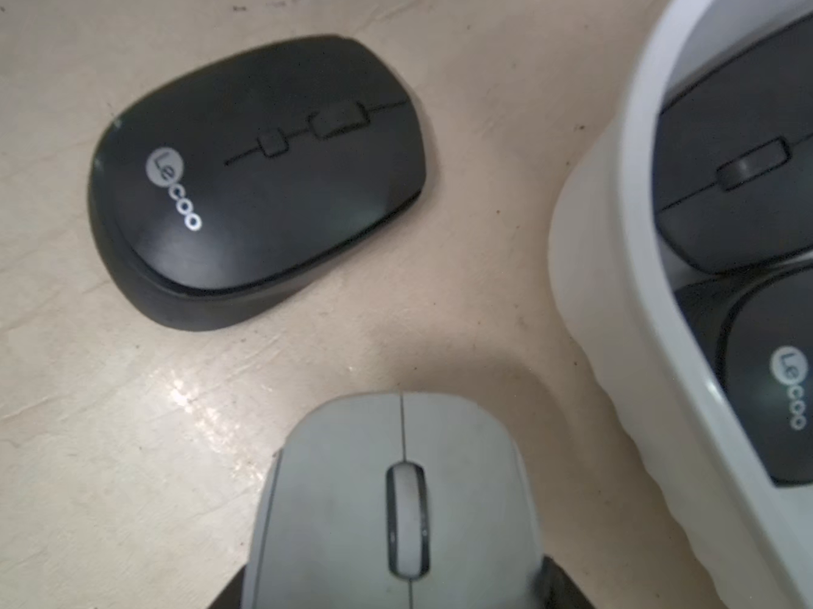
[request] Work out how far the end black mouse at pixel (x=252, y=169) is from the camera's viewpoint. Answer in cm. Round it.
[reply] 10 cm
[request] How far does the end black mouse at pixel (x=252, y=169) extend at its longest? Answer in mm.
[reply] 95 mm
